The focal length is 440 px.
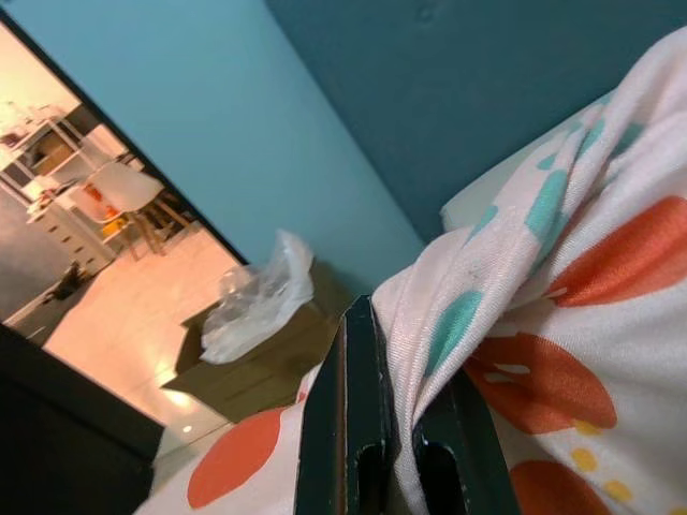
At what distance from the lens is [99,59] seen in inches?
33.02

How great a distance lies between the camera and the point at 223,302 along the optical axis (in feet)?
3.30

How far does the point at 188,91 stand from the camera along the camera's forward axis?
0.86 metres

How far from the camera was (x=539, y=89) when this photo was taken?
865mm

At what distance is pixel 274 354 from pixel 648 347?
2.892 ft

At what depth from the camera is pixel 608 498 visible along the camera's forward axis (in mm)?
90

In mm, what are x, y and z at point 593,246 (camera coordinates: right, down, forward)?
(44, -1, 77)

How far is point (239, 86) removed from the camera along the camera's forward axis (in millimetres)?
869

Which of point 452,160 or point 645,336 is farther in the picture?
point 452,160

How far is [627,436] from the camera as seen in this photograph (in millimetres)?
84

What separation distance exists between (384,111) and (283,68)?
8.67 inches

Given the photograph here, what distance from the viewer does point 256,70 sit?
2.825ft

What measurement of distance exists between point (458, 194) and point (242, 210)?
47.4 centimetres

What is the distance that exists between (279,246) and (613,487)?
3.115ft

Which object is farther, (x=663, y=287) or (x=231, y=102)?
(x=231, y=102)

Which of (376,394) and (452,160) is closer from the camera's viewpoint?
(376,394)

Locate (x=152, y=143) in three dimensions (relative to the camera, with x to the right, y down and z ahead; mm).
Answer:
(-394, -226, 897)

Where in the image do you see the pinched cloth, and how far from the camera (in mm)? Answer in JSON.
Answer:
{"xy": [413, 353], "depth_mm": 76}
